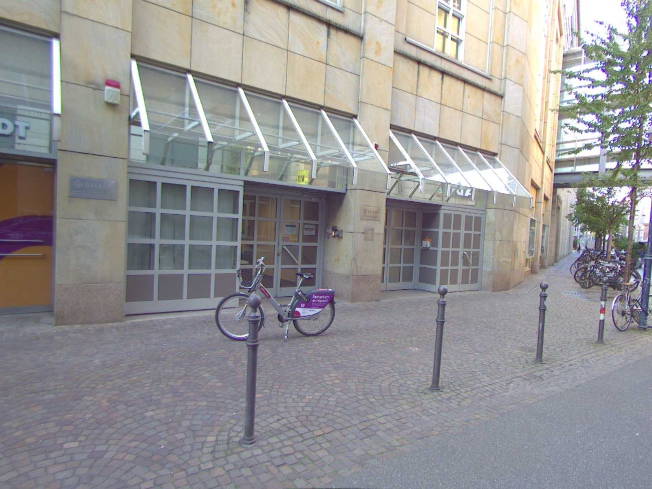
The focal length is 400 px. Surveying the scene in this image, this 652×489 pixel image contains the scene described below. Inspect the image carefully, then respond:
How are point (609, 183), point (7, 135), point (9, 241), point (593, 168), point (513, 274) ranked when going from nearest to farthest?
point (7, 135) → point (9, 241) → point (513, 274) → point (609, 183) → point (593, 168)

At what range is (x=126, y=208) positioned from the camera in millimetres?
6430

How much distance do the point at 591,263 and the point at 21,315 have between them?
636 inches

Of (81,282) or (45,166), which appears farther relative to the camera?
(45,166)

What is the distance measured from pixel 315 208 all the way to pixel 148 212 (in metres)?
3.81

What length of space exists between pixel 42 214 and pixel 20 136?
130cm

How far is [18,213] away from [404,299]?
24.1 feet

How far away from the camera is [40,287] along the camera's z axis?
21.2 ft

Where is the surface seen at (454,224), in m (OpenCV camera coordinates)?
(3.60, -0.54, 11.11)

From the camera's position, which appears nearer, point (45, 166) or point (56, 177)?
point (56, 177)

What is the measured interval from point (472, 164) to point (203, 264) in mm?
7693

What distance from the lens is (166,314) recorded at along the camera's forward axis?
6744 millimetres

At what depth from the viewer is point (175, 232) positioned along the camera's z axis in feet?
23.2

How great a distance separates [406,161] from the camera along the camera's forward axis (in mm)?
8458

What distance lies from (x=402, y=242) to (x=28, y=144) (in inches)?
342

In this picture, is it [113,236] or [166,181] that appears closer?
[113,236]

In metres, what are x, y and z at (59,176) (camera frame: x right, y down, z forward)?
(-3.65, -0.90, 5.60)

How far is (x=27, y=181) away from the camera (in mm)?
6306

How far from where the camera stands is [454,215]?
11101 millimetres

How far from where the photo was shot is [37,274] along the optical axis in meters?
6.41

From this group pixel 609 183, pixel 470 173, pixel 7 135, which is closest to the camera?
pixel 7 135

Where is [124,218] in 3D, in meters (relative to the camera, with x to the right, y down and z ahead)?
(-3.25, -0.40, 6.58)

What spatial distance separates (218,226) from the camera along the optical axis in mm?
7399
